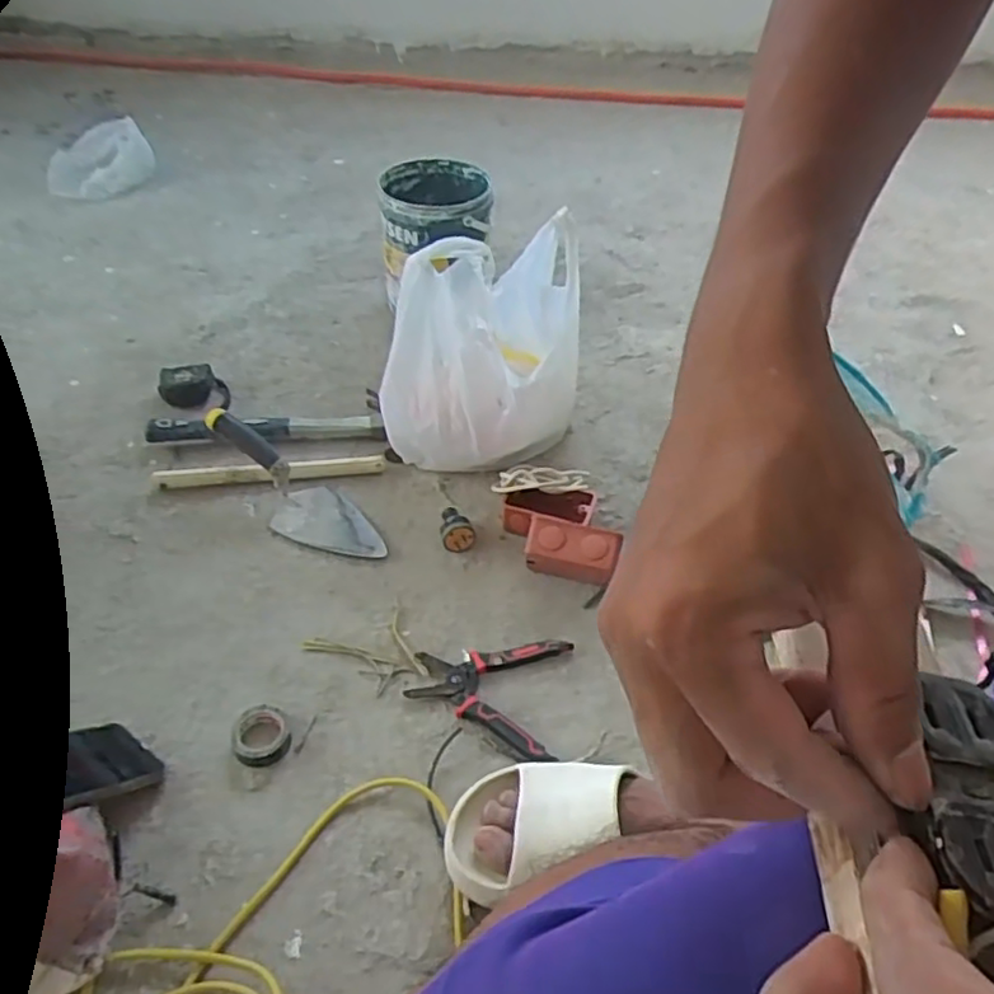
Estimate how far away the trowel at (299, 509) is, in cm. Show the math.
Edges: (204, 420), (388, 554)
Real span across the line of sight ≈ 26.9 cm
Span in pixels = sqrt((388 - 204)^2 + (554 - 420)^2) = 228 px
Focal length ≈ 770 px
Depth = focal length * real span / span in pixels = 770 * 26.9 / 228 = 90.8 cm
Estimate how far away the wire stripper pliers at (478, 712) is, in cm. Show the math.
Edges: (416, 653), (568, 653)
Real span across the line of sight ≈ 15.1 cm
Span in pixels = 568 - 416 = 152 px
Depth = focal length * real span / span in pixels = 770 * 15.1 / 152 = 76.5 cm
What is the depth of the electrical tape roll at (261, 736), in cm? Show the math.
Edges: (261, 704), (261, 768)
Real span across the line of sight ≈ 5.9 cm
Span in pixels = 768 - 704 = 64 px
Depth = focal length * real span / span in pixels = 770 * 5.9 / 64 = 71.0 cm
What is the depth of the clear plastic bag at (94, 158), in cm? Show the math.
Edges: (48, 188), (148, 141)
Real span across the line of sight ≈ 21.8 cm
Span in pixels = sqrt((148 - 48)^2 + (188 - 141)^2) = 110 px
Depth = focal length * real span / span in pixels = 770 * 21.8 / 110 = 152.6 cm
